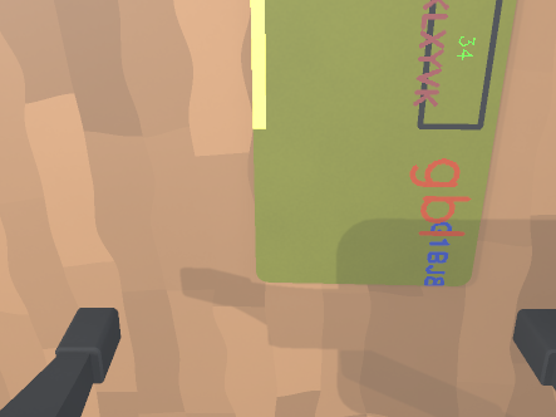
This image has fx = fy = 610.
[request] the depth at the card @ x=374, y=131?
[reply] 13.9 cm
[request] What's the distance to the spot at x=413, y=10 from the camera position?
[reply] 12.7 cm
[request] Which is further into the scene, the spot at x=239, y=408 or the spot at x=177, y=166?
[reply] The spot at x=239, y=408
